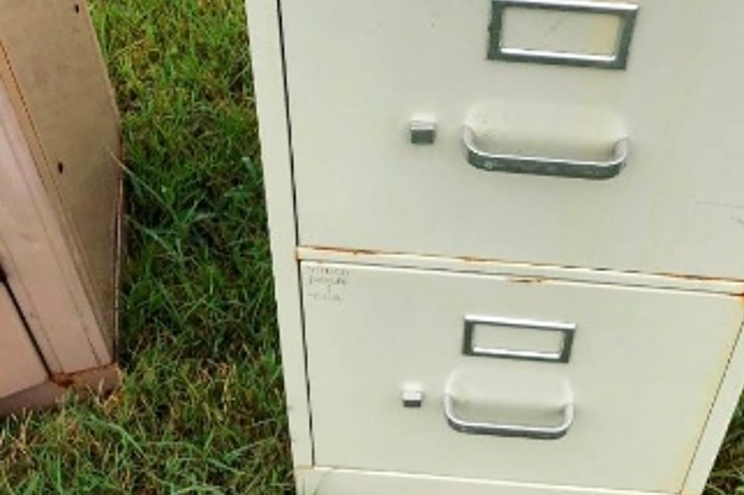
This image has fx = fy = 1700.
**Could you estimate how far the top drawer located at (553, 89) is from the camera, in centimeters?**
114.8 centimeters

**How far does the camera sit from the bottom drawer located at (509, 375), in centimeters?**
136.8 centimeters

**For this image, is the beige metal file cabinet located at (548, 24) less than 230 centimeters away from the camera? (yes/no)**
Yes

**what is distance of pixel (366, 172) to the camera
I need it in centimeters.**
120.8 centimeters

